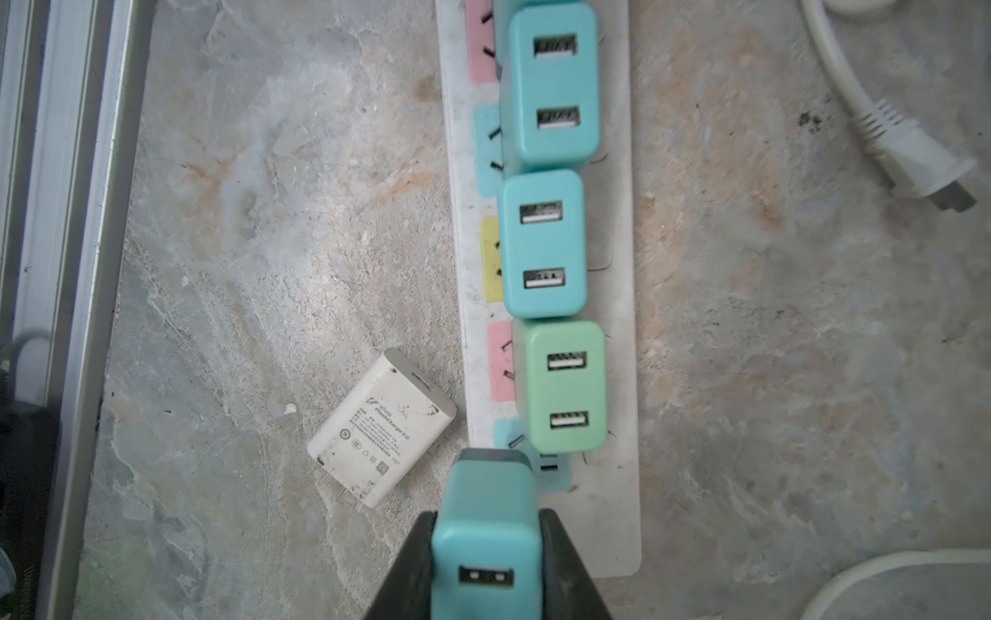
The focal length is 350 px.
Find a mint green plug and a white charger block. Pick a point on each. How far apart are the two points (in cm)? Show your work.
Mint green plug: pixel (559, 347), depth ≈ 11.5 cm
White charger block: pixel (394, 414), depth ≈ 16.8 cm
Gap across the image ≈ 7.5 cm
Depth gap = 16.8 − 11.5 = 5.3 cm
Total distance = √(gap across the image² + depth gap²) = √(7.5² + 5.3²) = 9.2 cm
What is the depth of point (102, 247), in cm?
18.4
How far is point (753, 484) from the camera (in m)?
0.201
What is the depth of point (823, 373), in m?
0.196
